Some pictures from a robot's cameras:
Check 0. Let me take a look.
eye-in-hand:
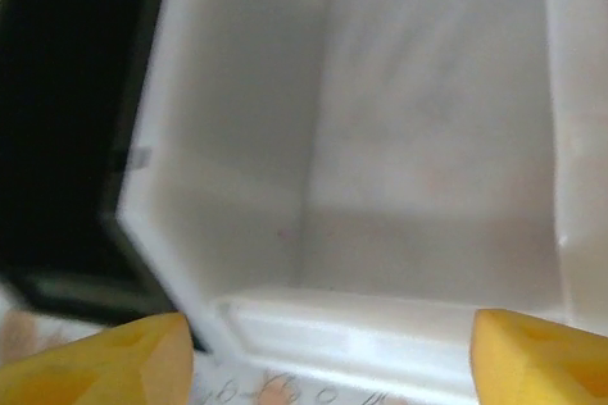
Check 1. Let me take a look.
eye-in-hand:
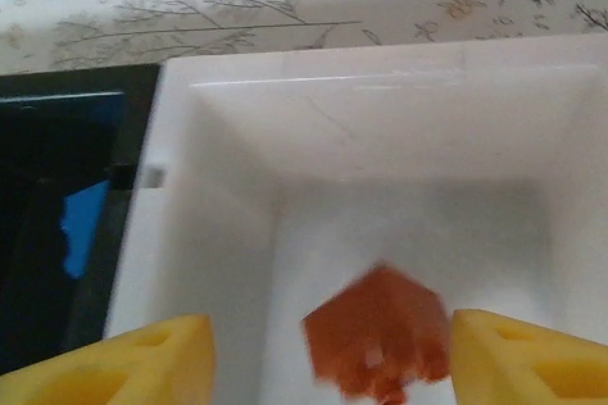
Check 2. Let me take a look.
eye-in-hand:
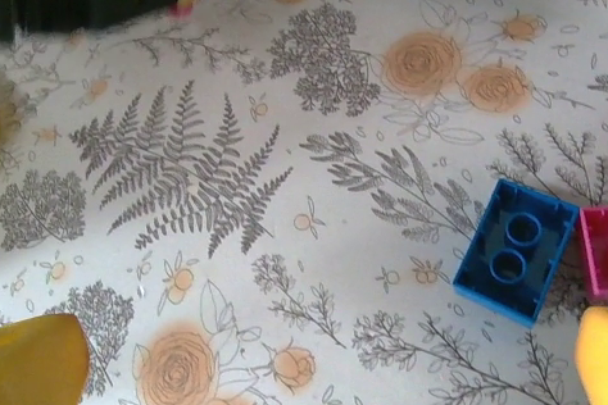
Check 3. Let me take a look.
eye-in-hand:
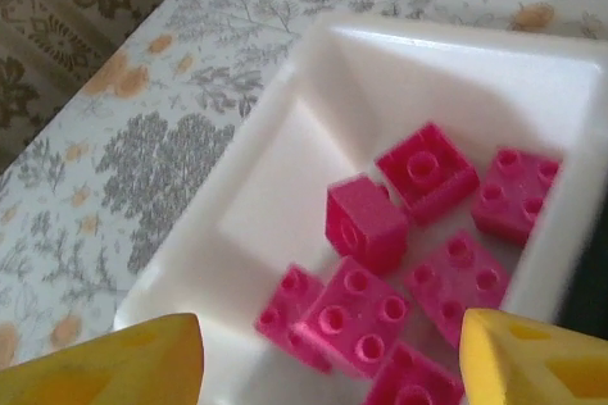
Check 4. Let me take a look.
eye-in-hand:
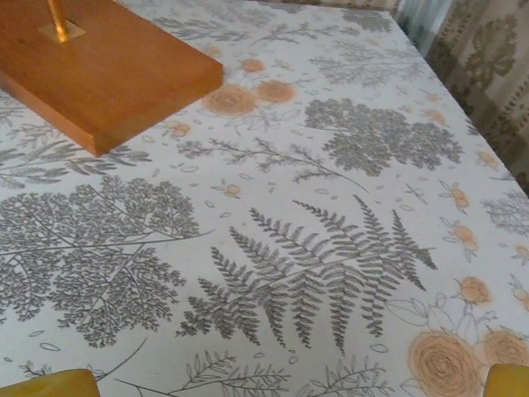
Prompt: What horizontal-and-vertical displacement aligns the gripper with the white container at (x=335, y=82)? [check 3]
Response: right by 0.2 inches / up by 0.3 inches

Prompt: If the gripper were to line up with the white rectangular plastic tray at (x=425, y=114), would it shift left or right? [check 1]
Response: right

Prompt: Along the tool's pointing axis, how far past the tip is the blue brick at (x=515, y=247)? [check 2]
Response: 3.6 inches

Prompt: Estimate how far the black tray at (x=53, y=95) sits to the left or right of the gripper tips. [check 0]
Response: left by 5.1 inches

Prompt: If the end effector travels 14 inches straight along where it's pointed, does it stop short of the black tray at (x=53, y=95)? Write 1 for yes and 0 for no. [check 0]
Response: 0

